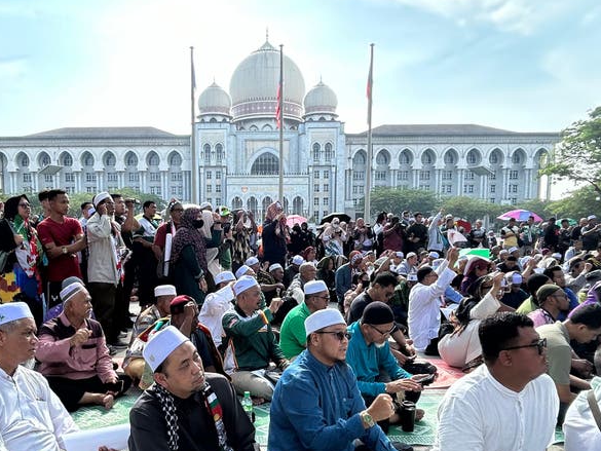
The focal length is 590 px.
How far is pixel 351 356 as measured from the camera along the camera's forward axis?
13.9 feet

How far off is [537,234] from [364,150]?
5993cm

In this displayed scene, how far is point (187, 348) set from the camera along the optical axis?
265 centimetres

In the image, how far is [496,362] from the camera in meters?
2.60

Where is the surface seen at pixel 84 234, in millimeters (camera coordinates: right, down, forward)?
(-2616, 122, 6919)

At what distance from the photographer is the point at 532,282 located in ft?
20.2

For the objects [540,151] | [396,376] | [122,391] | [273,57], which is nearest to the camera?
[396,376]

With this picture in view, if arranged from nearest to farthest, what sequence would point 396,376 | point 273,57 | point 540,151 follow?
point 396,376 → point 273,57 → point 540,151

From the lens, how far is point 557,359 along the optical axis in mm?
4391

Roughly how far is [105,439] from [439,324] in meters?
5.43

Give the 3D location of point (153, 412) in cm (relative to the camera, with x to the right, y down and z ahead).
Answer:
(-68, 86, 258)

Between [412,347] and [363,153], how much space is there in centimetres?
7614

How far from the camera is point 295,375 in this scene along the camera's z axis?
3124 millimetres

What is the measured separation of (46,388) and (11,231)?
129 inches

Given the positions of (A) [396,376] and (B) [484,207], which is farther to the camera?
(B) [484,207]

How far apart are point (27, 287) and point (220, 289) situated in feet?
7.41

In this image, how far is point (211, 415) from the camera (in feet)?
9.00

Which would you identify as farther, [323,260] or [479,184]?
[479,184]

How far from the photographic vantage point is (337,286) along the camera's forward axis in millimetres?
9805

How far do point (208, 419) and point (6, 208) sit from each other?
4.75 meters

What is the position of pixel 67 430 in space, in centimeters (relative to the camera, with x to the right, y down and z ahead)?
(-135, 119, 320)

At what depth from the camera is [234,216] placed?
52.0 ft

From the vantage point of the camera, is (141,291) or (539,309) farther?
(141,291)
